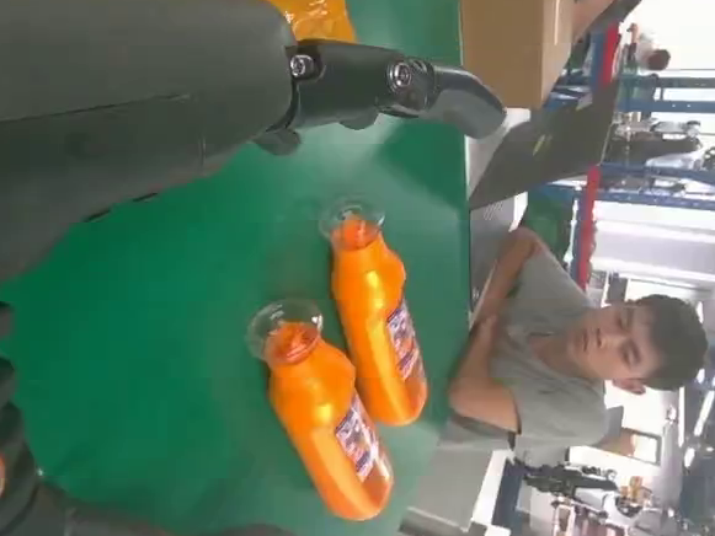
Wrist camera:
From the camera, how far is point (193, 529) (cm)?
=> 40.0
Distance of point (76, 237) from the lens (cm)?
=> 29.0
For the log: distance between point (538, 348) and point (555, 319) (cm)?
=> 8.9
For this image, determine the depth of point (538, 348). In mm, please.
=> 1018
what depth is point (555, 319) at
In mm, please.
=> 1067
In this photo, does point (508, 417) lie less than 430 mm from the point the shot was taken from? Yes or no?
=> no
